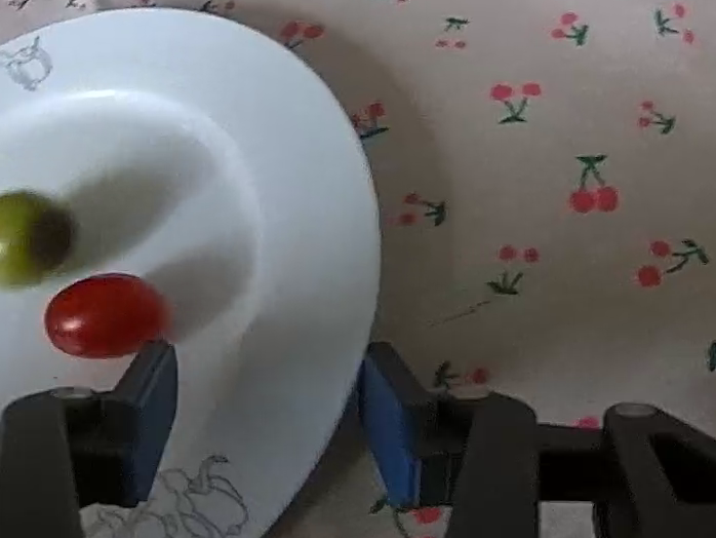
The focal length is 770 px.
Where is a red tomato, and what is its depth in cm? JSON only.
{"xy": [103, 316], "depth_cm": 18.1}
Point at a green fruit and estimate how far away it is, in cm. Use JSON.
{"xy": [16, 237], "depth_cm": 20.1}
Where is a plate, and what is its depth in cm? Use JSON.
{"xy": [210, 168], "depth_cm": 21.2}
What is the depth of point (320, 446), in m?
0.149
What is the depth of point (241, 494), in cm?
15.1
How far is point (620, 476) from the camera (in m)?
0.073
